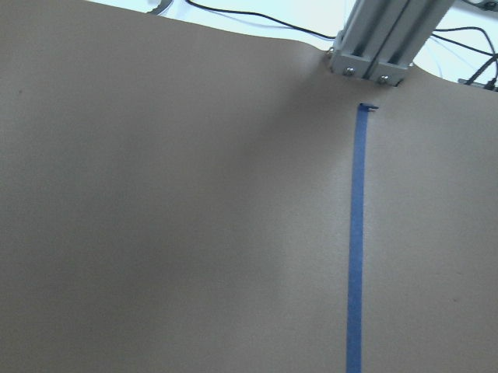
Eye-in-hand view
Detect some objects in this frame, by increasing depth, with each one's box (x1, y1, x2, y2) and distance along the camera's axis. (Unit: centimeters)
1. blue tape strip: [346, 103, 378, 373], 24.4 cm
2. aluminum profile post: [329, 0, 454, 85], 29.4 cm

